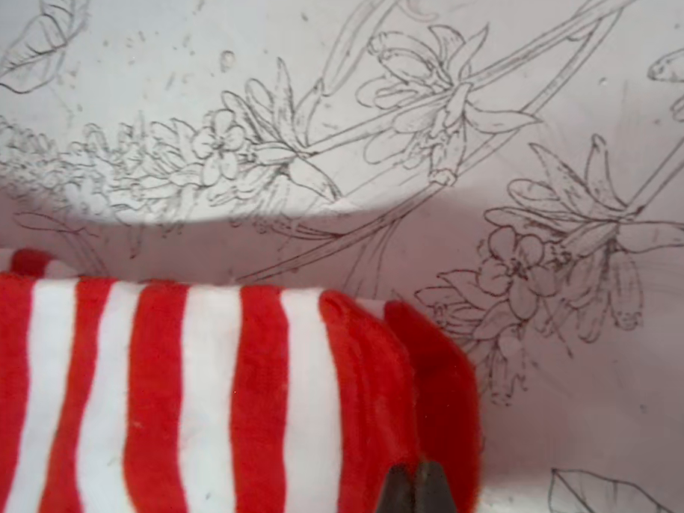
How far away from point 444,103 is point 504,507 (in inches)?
3.97

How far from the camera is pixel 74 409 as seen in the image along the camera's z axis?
0.555 ft

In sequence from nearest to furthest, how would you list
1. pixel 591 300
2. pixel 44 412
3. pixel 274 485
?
1. pixel 591 300
2. pixel 274 485
3. pixel 44 412

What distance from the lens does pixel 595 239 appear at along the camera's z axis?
0.118 metres

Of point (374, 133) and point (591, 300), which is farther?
point (374, 133)

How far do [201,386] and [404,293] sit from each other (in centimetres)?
6.0

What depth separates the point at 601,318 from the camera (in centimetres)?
11.9

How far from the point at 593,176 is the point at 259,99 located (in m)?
0.103

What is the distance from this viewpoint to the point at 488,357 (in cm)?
13.2

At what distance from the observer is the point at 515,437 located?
13.0 cm

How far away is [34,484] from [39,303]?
52 mm

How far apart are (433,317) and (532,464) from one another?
1.68 inches

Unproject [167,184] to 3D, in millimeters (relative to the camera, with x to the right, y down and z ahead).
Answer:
(-57, -24, 179)

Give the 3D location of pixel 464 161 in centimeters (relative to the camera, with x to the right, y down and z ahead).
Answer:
(3.4, -2.4, 13.3)

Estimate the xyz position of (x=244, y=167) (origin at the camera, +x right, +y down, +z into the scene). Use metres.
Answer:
(-0.030, -0.027, 0.165)

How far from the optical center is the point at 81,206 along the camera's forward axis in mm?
198

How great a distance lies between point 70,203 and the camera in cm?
20.0

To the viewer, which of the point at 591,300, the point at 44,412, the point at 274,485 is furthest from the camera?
the point at 44,412

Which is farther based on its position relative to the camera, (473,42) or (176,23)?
(176,23)

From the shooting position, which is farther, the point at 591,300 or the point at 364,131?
the point at 364,131

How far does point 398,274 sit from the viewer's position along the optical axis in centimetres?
14.3

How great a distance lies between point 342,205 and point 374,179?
0.48 inches

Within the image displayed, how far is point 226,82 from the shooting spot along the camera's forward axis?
16.8 cm
